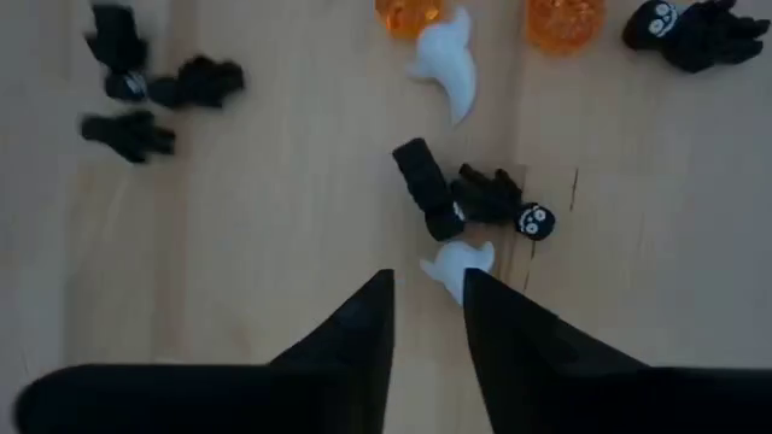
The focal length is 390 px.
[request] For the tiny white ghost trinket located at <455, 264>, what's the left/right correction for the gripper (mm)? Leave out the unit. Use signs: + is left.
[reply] -12
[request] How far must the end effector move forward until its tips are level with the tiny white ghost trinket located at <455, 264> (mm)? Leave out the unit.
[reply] 23
